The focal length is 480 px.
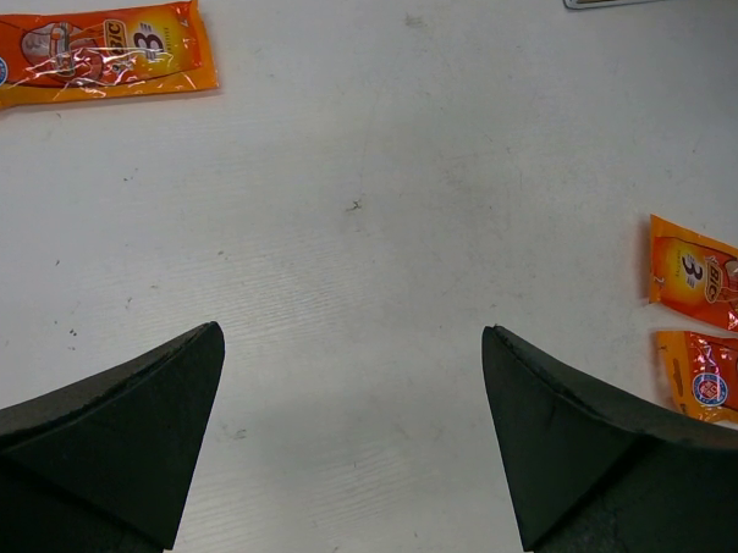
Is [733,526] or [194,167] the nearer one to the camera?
[733,526]

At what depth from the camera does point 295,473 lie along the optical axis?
0.336 m

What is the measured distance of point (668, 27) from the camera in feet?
1.440

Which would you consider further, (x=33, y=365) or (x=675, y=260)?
(x=675, y=260)

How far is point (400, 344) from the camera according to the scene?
36.0 centimetres

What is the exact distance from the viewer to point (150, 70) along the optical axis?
0.349m

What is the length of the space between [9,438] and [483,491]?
34.5 centimetres

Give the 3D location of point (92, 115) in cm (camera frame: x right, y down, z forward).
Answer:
(-20.6, -12.0, 35.5)

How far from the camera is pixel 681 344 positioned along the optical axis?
1.235ft

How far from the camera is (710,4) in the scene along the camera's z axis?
0.449 m

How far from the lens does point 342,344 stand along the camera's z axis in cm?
35.4

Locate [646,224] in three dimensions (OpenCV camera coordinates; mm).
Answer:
(236, -45, 404)

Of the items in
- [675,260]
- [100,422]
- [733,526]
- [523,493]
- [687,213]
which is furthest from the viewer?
[687,213]

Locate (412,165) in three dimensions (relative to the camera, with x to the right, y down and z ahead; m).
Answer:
(0.035, -0.089, 0.384)

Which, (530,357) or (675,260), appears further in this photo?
(675,260)

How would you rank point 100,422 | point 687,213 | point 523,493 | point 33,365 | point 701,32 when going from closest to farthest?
point 100,422 < point 523,493 < point 33,365 < point 687,213 < point 701,32

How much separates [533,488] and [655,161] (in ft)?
1.325

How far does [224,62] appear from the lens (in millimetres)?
375

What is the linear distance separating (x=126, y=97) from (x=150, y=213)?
91mm

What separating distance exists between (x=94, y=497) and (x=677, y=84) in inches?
20.60

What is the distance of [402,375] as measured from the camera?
356 millimetres

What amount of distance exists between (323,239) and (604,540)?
307 mm

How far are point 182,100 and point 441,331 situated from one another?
26.5 cm
